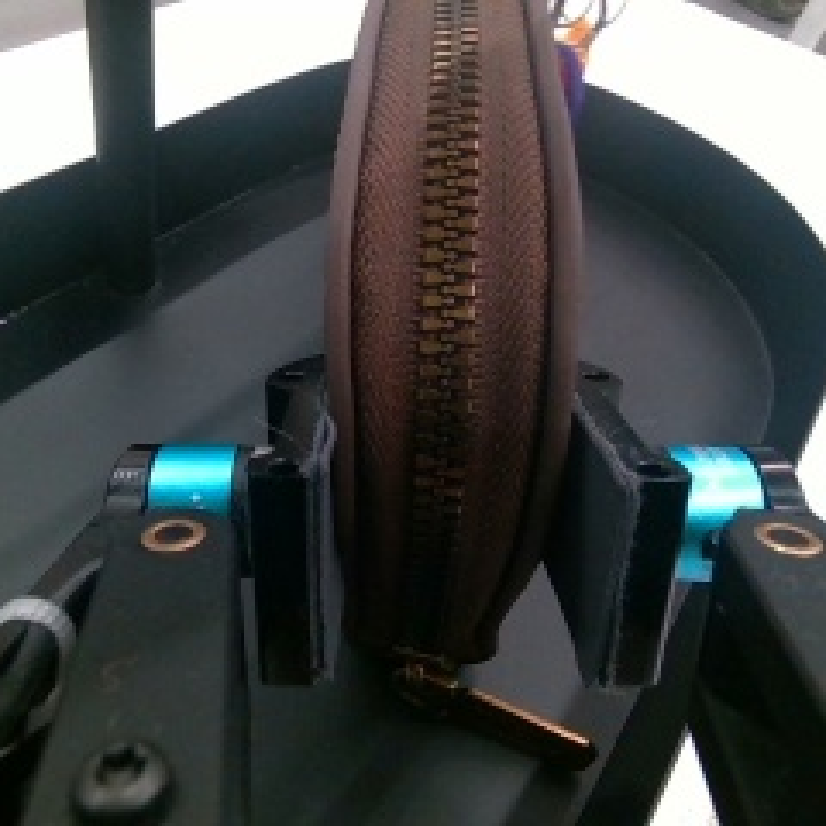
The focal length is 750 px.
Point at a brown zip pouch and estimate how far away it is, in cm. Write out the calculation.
Position in the image: (452, 259)
Edges: (328, 344), (573, 344)
Span in the image = 573 - 328 = 245 px
Actual span ≈ 2.8 cm
Distance from the camera = focal length * actual span / span in the image = 750 * 2.8 / 245 = 8.6 cm
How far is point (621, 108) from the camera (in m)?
0.231
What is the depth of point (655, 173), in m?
0.231
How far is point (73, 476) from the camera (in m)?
0.146
